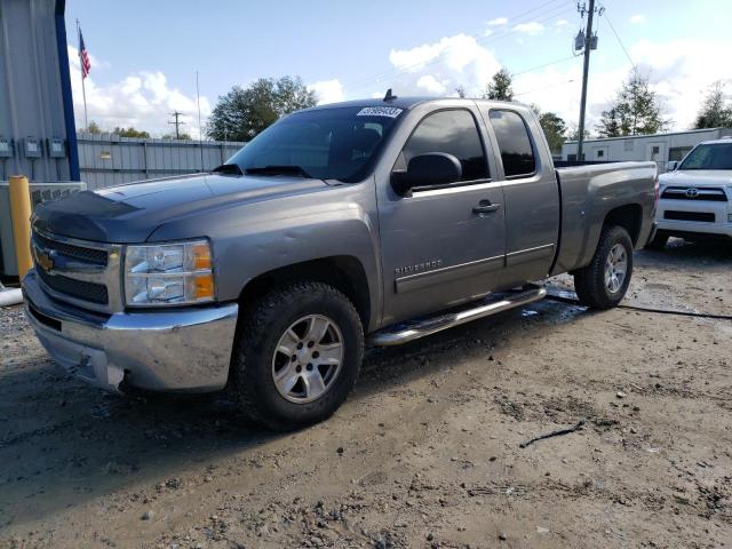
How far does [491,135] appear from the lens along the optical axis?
4.64m

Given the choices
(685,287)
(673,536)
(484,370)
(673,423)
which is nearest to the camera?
(673,536)

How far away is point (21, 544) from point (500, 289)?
351 cm

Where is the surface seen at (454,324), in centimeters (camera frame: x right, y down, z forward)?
(62, 35, 428)

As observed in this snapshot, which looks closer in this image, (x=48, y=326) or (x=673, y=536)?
(x=673, y=536)

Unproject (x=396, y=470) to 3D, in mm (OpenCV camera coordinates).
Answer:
(153, 993, 3102)

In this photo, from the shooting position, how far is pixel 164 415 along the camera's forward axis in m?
3.73

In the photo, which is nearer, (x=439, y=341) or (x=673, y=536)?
(x=673, y=536)

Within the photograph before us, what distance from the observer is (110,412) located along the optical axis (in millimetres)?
3756

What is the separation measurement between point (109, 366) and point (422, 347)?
266 centimetres

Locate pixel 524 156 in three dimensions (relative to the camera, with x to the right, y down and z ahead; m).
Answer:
(1.27, -0.95, 4.91)

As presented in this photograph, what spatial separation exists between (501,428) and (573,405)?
0.62m

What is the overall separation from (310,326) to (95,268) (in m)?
1.15

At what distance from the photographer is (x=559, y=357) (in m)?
4.80

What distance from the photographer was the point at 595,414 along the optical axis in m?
3.75

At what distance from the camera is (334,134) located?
13.9ft

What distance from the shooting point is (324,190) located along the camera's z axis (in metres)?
3.51

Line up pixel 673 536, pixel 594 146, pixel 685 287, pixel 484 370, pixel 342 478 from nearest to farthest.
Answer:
pixel 673 536
pixel 342 478
pixel 484 370
pixel 685 287
pixel 594 146

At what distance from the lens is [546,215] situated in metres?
4.93

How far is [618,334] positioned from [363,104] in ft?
9.84

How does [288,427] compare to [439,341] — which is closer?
[288,427]

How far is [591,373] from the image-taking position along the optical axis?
14.6 ft

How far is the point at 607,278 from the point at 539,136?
68.3 inches
